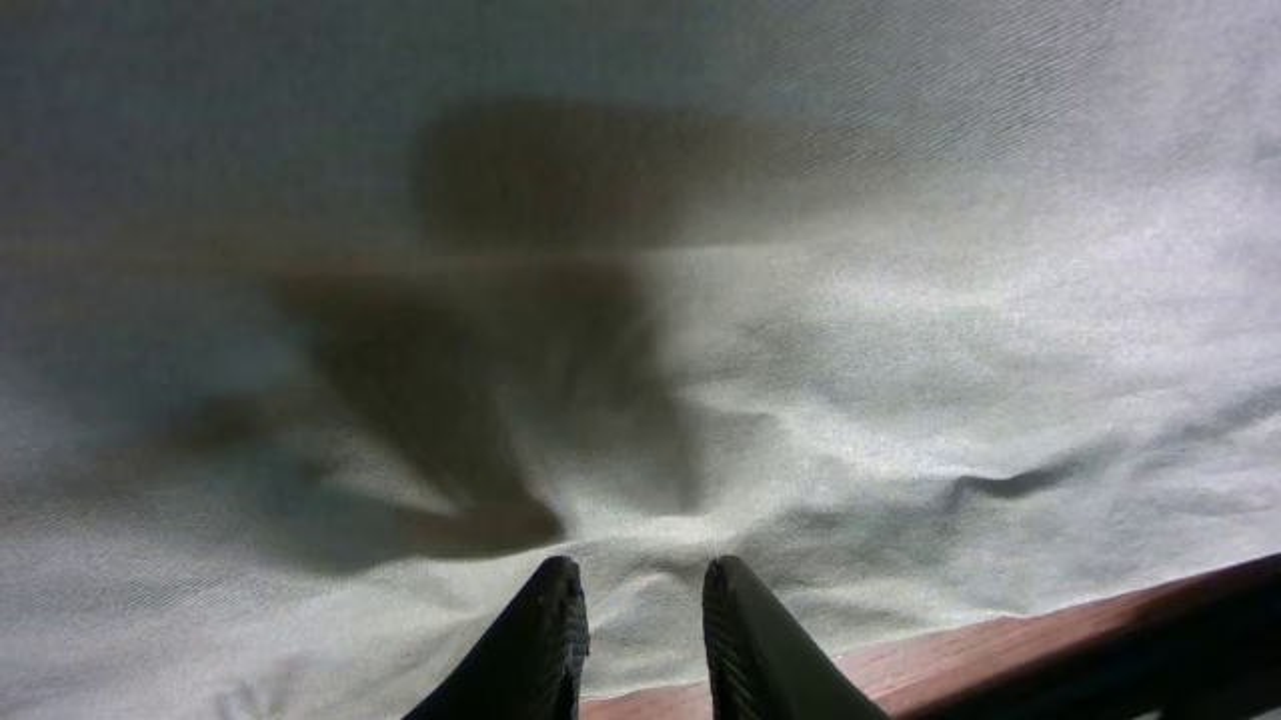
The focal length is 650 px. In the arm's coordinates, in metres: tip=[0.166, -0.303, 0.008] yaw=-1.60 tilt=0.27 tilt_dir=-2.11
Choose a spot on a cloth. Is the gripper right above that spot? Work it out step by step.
Cloth: at (643, 287)
Where the gripper would land: (618, 511)
Gap right in the picture ≈ 0.004 m
Gap up in the picture ≈ 0.041 m
Picture right, in the arm's axes = (cos(yaw), sin(yaw)) = (cos(-1.60), sin(-1.60)) = (-0.029, -1.000)
Picture up, in the arm's axes = (-sin(yaw), cos(yaw)) = (1.000, -0.029)
Move = gap right * picture right + gap up * picture up = 0.004 * (-0.029, -1.000) + 0.041 * (1.000, -0.029) = (0.041, -0.005) m
New position = tip + move = (0.166, -0.303) + (0.041, -0.005) = (0.207, -0.308) m
Length of the move = sqrt(0.041^2 + (-0.005)^2) = 0.041 m
Lined up (within 0.02 m)? 0.041 >= 0.02, so no
